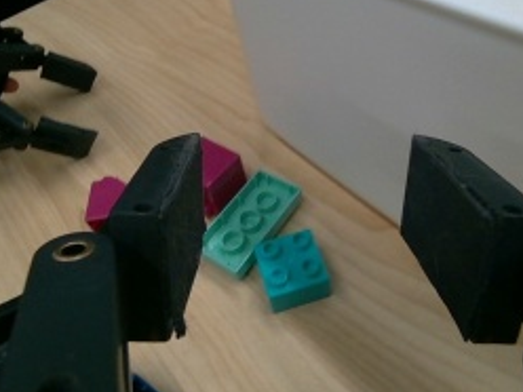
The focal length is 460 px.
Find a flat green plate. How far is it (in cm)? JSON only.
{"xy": [252, 220], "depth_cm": 26.4}
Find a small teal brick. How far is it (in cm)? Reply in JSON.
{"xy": [291, 268], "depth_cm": 22.8}
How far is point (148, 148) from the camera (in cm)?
33.1
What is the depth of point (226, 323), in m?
0.23
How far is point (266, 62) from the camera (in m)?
0.25
